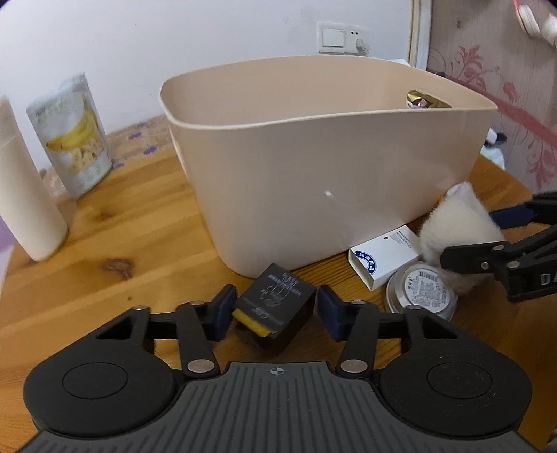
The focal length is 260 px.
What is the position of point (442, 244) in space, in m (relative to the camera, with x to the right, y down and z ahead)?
(0.110, 0.011, 0.148)

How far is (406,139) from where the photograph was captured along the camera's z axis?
0.400ft

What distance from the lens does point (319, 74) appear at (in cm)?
27.9

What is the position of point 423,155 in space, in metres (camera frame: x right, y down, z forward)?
(0.091, -0.045, 0.139)

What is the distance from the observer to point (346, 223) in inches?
6.23

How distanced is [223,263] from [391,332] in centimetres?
13.8

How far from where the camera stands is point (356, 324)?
0.084 metres

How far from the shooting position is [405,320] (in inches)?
3.27

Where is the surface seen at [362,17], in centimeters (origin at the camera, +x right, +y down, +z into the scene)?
(23.7, -58.6, 51.6)

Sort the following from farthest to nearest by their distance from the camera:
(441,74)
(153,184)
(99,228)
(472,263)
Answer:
(441,74) > (153,184) > (99,228) > (472,263)

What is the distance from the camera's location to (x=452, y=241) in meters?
0.143

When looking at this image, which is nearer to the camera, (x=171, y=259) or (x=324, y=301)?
(x=324, y=301)

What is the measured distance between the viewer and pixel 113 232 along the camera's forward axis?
0.738 feet

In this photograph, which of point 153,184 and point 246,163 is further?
point 153,184

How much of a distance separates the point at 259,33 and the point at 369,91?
328 mm

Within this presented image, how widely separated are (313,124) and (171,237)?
0.558 feet

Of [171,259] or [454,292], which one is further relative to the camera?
[171,259]

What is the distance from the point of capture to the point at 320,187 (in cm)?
12.6

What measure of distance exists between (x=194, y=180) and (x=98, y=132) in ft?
0.974

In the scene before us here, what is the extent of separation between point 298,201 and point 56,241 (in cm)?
26.4

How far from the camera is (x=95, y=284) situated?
0.180 meters

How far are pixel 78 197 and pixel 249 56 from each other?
17.76 inches

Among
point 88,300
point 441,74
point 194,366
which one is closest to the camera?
point 194,366
